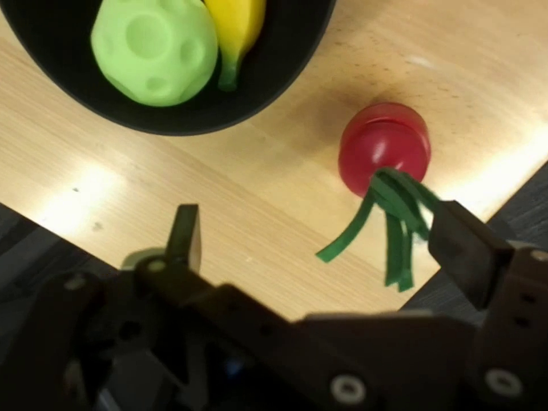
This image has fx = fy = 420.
(1) Is the red radish-like toy at (385,148) more than 10 centimetres from where the picture was taken? Return JSON.
Solution: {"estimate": true}
(2) Is the surface at (517,318) more than 4 centimetres from where the picture was taken? Return JSON.
Solution: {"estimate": true}
(3) Is the surface at (323,121) more than 20 centimetres from where the picture was taken? Return JSON.
Solution: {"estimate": true}
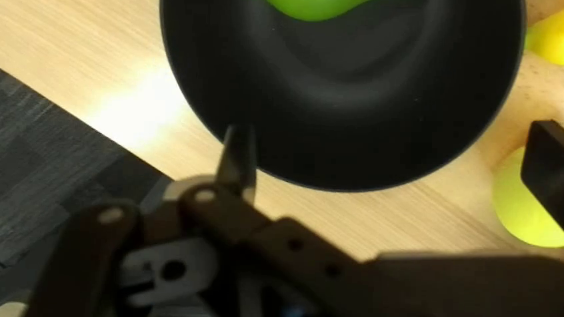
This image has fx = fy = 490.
(4) Is the black bowl at (355,132) more than 20 centimetres from where the picture was taken? Return JSON.
Solution: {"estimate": true}
(5) Is the surface at (53,90) more than 22 centimetres from where the picture was taken? Return JSON.
Solution: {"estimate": true}
(6) Is the surface at (377,92) more than 10 centimetres from where the picture was taken? Return JSON.
Solution: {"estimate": true}
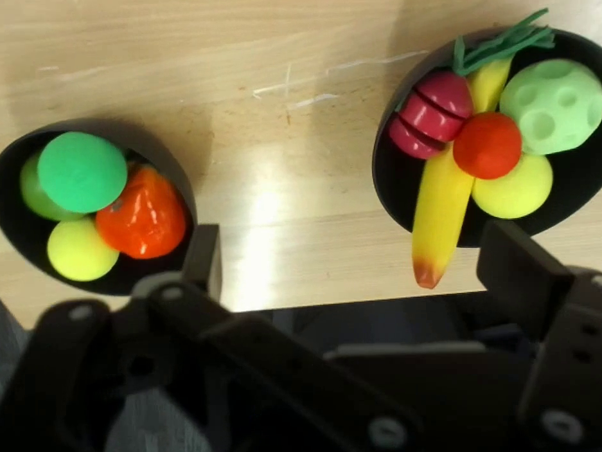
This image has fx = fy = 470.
(7) Is the shiny red-orange pepper at (144,216) more than 51 centimetres from where the picture was taken? Return JSON.
Solution: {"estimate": false}
(8) Is the banana at (442,205) more than 70 centimetres from where the picture was taken? Return JSON.
Solution: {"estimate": false}
(9) Is the wooden table at (283,148) more than 30 centimetres from where the picture was taken? Return JSON.
Solution: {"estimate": true}
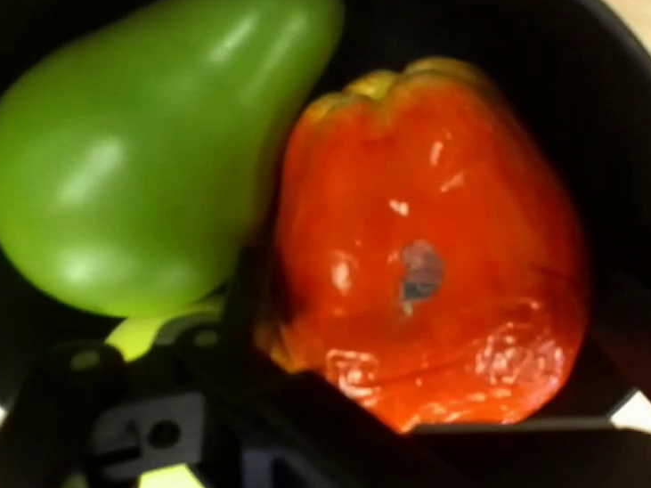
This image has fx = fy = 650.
(10) Is the surface at (166,370) more than 5 centimetres from where the picture was taken? Return JSON.
Solution: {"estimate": true}
(11) Is the green pear at (141,147) more than 30 centimetres from where the picture was taken? Return JSON.
Solution: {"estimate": false}
(12) Is the red pepper at (452,201) more than 8 centimetres from where the picture was taken? Return JSON.
Solution: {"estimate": true}
